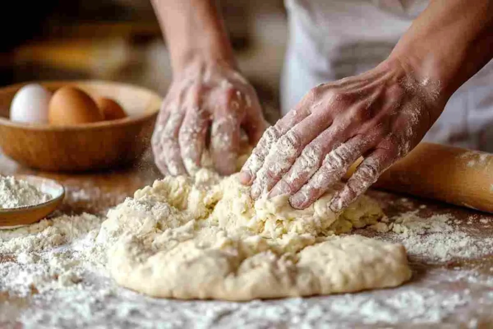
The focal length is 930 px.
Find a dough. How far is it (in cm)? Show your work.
Position in the image: (242, 243)
Endpoints: (99, 232), (405, 257)
Size in pixels = √((405 − 99)² + (257 − 232)²) = 307 px
Actual size ≈ 23.7 cm
Distance from the camera = focal length × actual size ÷ size in pixels = 930 × 23.7 ÷ 307 = 71.8 cm
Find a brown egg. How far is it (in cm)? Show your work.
Position in the image: (72, 108)
Endpoints: (48, 105), (100, 112)
Size in pixels = √((100 − 48)² + (112 − 105)²) = 52 px
Actual size ≈ 5.4 cm
Distance from the camera = focal length × actual size ÷ size in pixels = 930 × 5.4 ÷ 52 = 96.6 cm
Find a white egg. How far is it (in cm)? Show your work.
Position in the image: (31, 104)
Endpoints: (14, 121), (46, 89)
Size in pixels = √((46 − 14)² + (121 − 89)²) = 45 px
Actual size ≈ 4.8 cm
Distance from the camera = focal length × actual size ÷ size in pixels = 930 × 4.8 ÷ 45 = 99.2 cm
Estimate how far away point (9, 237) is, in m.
0.789
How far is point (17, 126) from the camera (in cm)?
92.3
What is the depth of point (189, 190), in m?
0.830
